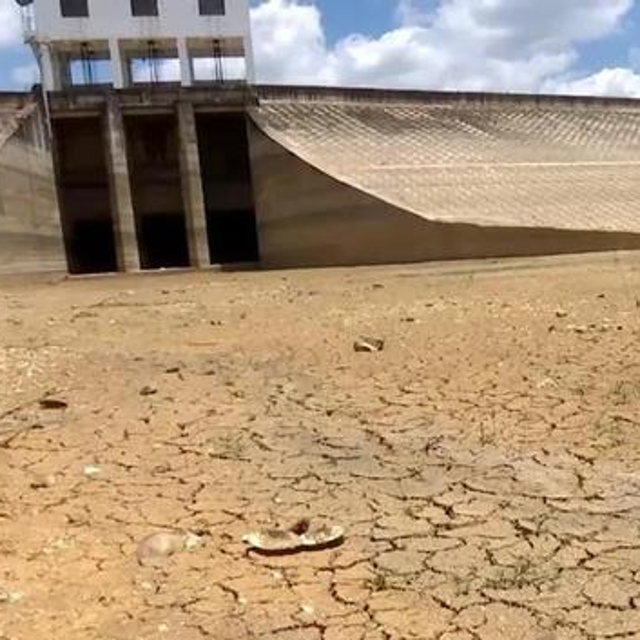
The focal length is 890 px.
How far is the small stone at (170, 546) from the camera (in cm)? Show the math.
Endpoints: (139, 559), (201, 536)
Actual size ≈ 26.0 cm
Size in the image = √((201 - 139)² + (559 - 536)²) = 66 px
Depth = focal length × actual size / size in the image = 890 × 26.0 / 66 = 350.6 cm
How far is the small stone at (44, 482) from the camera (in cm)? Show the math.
Endpoints: (29, 483), (56, 480)
Actual size ≈ 13.2 cm
Size in the image = √((56 - 29)² + (483 - 480)²) = 27 px
Depth = focal length × actual size / size in the image = 890 × 13.2 / 27 = 435.1 cm
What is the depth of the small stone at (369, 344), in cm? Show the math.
Endpoints: (353, 343), (384, 346)
Actual size ≈ 25.6 cm
Size in the image = √((384 - 353)² + (346 - 343)²) = 31 px
Depth = focal length × actual size / size in the image = 890 × 25.6 / 31 = 735.0 cm
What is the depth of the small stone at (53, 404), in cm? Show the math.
Endpoints: (37, 403), (68, 404)
Actual size ≈ 19.3 cm
Size in the image = √((68 - 37)² + (404 - 403)²) = 31 px
Depth = focal length × actual size / size in the image = 890 × 19.3 / 31 = 554.1 cm
